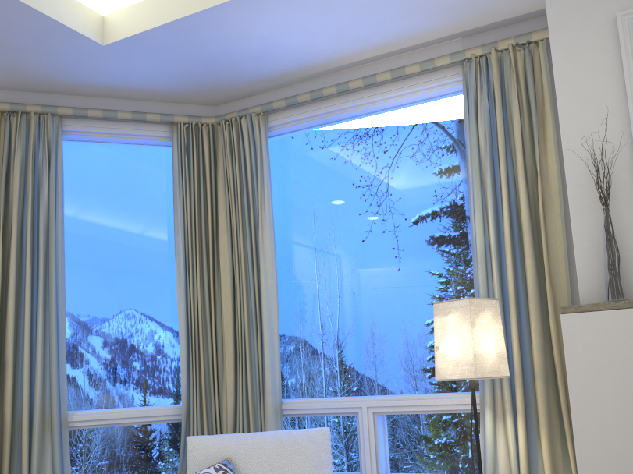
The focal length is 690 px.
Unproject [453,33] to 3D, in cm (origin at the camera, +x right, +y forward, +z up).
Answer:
(65, 332, 96)

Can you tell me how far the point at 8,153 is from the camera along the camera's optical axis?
3527 mm

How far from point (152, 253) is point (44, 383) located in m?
0.88

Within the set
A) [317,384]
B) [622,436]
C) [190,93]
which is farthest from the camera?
[190,93]

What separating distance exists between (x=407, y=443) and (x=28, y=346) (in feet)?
6.17

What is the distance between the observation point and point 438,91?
3.42 m

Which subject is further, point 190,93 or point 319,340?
point 190,93

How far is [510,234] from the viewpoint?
9.89 ft

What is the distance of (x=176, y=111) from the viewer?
393cm

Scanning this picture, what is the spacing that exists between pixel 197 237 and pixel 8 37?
4.32 ft

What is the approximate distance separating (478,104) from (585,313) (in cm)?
117

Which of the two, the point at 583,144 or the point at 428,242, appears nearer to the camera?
the point at 583,144

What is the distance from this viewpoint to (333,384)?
3.48 meters

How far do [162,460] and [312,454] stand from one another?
3.29 feet

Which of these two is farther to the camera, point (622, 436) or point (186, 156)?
point (186, 156)

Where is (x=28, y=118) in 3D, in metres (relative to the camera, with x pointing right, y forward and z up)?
(-1.50, 3.61, 0.62)

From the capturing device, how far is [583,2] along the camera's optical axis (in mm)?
2736

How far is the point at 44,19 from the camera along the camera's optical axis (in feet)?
9.82

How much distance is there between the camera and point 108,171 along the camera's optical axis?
12.5ft

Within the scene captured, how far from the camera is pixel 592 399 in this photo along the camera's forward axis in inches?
94.6

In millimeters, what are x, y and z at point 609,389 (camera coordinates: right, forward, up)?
(1014, 2383, -529)

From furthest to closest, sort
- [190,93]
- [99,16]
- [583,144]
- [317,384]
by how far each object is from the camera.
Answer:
[190,93] > [317,384] > [99,16] > [583,144]

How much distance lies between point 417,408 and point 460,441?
25 centimetres
